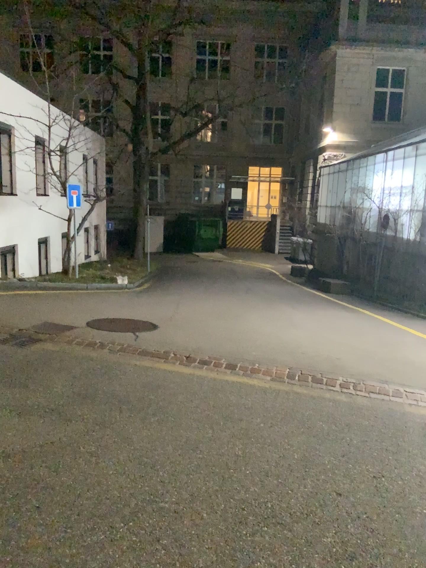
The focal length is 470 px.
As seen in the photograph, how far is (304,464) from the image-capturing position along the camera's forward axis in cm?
317

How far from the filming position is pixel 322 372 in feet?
16.1

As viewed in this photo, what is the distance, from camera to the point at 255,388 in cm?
450

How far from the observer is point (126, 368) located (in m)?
4.75

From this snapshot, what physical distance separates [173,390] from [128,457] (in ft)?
4.05

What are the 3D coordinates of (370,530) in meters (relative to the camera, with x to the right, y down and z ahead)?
(0.86, 1.37, 2.56)

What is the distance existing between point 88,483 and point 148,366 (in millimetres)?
2118

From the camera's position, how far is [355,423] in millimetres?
3840

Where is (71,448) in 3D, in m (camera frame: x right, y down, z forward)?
(-0.94, 1.13, 3.14)

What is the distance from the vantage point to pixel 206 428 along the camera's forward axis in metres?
3.61

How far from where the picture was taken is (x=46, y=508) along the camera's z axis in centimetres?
254

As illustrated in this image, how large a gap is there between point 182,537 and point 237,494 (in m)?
0.49

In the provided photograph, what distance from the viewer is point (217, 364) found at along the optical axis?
4988 mm

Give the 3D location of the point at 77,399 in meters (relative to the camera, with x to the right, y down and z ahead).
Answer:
(-1.11, 1.01, 3.92)

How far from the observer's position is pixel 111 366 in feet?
15.6

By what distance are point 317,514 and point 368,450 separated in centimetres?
94
